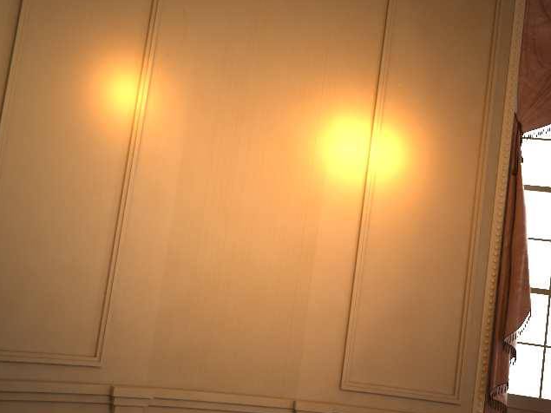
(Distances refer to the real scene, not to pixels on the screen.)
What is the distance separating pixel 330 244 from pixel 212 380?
99 cm

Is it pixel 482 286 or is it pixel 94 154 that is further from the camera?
pixel 482 286

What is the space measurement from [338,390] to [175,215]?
1.33 metres

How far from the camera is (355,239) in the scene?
172 inches

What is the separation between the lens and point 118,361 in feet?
12.5

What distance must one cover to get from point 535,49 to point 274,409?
259 cm

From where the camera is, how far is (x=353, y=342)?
431cm

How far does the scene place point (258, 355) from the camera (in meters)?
4.16

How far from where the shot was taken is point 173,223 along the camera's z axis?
399cm

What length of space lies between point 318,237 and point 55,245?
145cm

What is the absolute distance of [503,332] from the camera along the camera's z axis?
431cm

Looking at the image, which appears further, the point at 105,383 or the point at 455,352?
the point at 455,352

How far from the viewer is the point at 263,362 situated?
4.16 meters

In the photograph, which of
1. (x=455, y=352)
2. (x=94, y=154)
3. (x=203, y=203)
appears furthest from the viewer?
(x=455, y=352)

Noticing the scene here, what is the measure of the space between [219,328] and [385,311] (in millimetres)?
962

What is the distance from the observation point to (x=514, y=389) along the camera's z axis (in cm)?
455

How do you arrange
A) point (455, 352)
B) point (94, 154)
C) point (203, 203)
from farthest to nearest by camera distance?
1. point (455, 352)
2. point (203, 203)
3. point (94, 154)

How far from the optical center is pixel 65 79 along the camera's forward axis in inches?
145

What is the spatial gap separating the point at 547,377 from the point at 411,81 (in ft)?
6.29

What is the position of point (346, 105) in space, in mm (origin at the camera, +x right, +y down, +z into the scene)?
(409, -581, 4427)

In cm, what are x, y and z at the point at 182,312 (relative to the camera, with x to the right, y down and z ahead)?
(-48, 55, 400)

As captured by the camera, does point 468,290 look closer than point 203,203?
No

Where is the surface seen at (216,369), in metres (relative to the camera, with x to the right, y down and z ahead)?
(-0.31, 0.86, 4.07)
